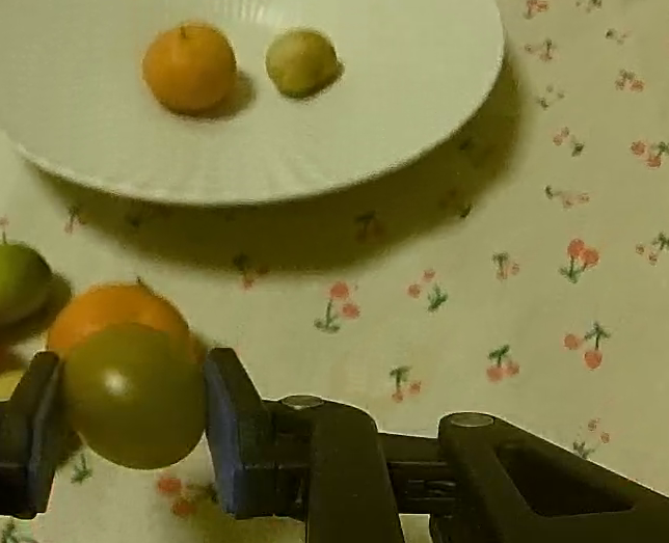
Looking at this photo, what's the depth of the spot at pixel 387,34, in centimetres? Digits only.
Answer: 31.1
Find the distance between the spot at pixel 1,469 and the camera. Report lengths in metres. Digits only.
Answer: 0.089
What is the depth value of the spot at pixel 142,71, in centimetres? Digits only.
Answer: 28.7
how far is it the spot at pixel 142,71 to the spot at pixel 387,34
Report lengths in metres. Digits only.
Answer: 0.103
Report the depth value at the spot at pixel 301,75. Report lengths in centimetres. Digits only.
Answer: 29.6
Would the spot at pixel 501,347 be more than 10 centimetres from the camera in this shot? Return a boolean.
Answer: true
